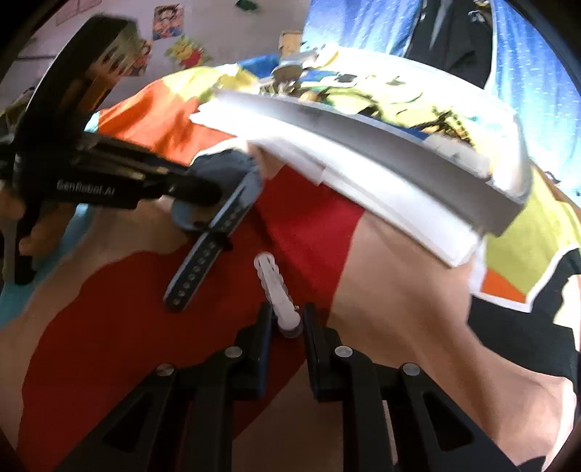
(1) Distance of the watch from the lens? Round it.
Solution: It's 14 centimeters away.
(2) What's the 3D distance the white hair clip at pixel (x=275, y=290) to the watch at pixel (x=214, y=203)? Round it.
Solution: About 7 centimeters, straight-line.
